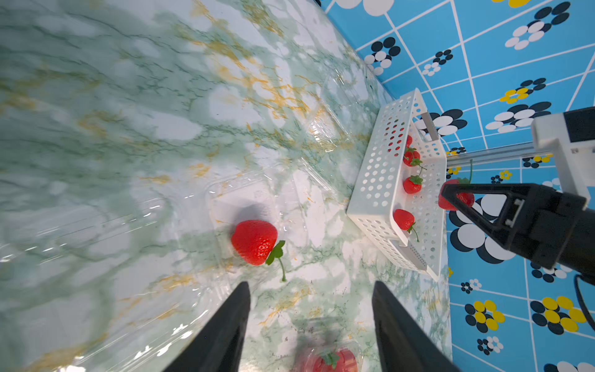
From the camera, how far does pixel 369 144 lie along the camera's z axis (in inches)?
16.32

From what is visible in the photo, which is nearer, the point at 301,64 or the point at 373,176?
the point at 301,64

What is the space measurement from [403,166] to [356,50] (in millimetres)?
280

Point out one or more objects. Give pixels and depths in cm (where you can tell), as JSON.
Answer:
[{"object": "loose strawberry", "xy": [254, 241], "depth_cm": 19.9}, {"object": "clear container", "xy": [289, 200]}]

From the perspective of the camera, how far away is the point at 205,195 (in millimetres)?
201

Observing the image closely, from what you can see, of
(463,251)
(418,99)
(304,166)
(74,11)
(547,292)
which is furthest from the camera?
(463,251)

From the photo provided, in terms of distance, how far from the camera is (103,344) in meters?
0.144

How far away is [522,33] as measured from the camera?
0.398 m

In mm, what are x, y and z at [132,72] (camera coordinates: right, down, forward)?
(-146, -80, 173)

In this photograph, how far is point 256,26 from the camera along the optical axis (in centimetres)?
26.6

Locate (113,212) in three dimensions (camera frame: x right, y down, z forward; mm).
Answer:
(-146, 26, 156)

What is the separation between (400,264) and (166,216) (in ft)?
1.313

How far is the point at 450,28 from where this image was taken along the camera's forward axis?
0.409 meters

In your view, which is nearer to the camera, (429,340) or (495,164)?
(429,340)

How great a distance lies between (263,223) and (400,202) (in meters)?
0.384

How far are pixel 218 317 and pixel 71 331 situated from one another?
5.83 inches

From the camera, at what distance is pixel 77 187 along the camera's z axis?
0.477 feet

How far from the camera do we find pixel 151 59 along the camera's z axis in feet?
0.603
